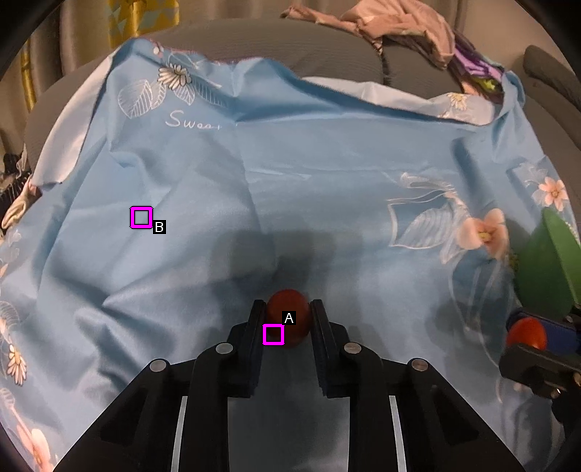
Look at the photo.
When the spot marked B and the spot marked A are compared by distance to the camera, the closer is the spot marked A.
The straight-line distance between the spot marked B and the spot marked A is 5.9 in.
